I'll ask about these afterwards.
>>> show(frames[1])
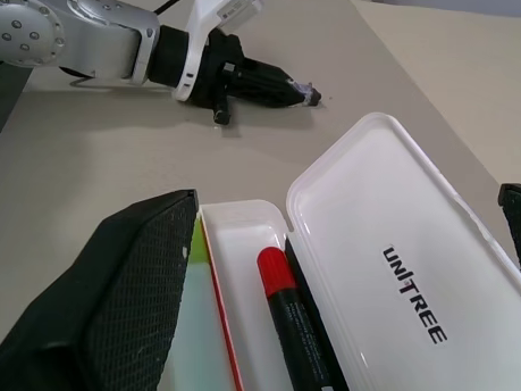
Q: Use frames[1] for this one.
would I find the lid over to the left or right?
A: Right
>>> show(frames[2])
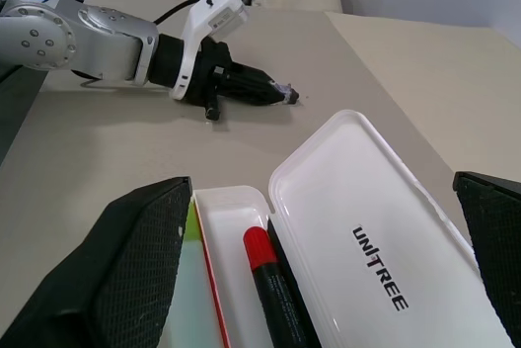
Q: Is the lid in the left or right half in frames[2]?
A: Right
